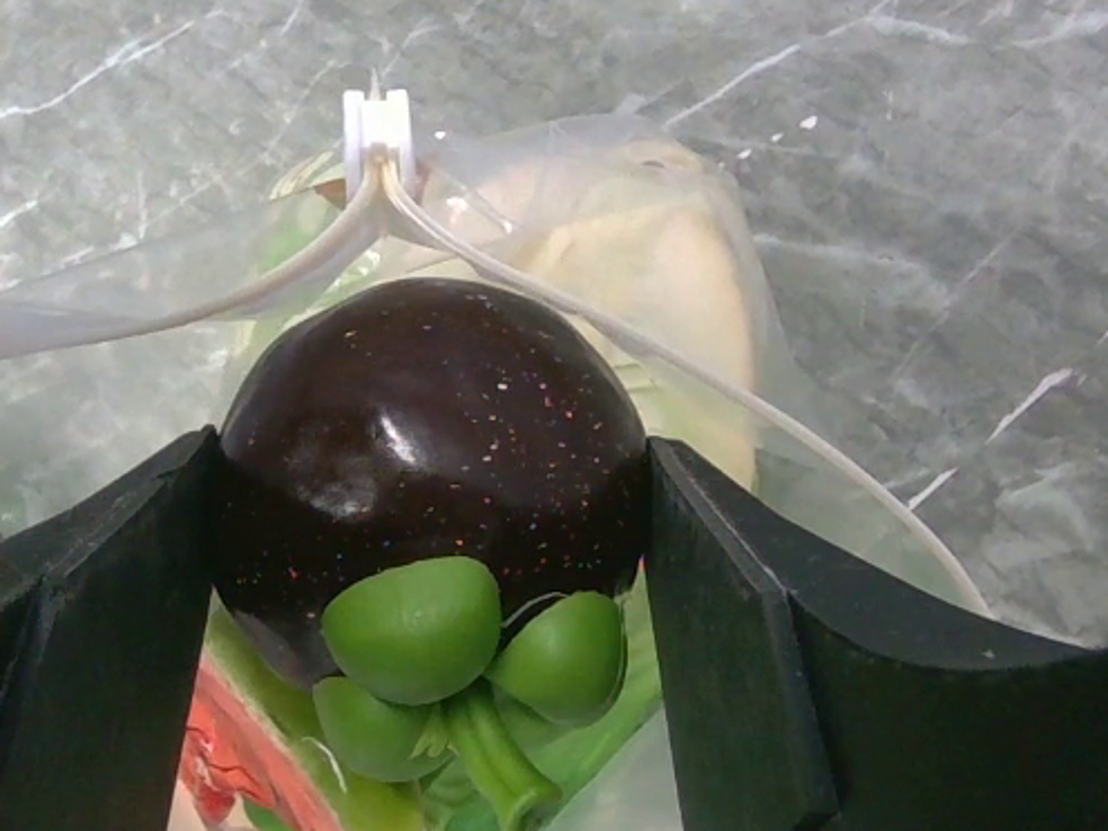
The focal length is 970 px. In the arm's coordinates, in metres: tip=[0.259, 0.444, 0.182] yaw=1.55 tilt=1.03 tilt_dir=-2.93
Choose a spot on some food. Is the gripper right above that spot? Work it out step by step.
Food: at (430, 497)
Going straight down, the gripper lands at: (440, 459)
Error right in the image: about 0.011 m
Error up in the image: about -0.004 m
Image right, in the arm's axes = (cos(yaw), sin(yaw)) = (cos(1.55), sin(1.55)) = (0.021, 1.000)
Image up, in the arm's axes = (-sin(yaw), cos(yaw)) = (-1.000, 0.021)
Move = error right * image right + error up * image up = 0.011 * (0.021, 1.000) + (-0.004) * (-1.000, 0.021) = (0.004, 0.011) m
New position = tip + move = (0.259, 0.444) + (0.004, 0.011) = (0.263, 0.455) m
Length of the move = sqrt(0.004^2 + 0.011^2) = 0.012 m
Lined up (within 0.02 m)? 0.012 < 0.02, so yes
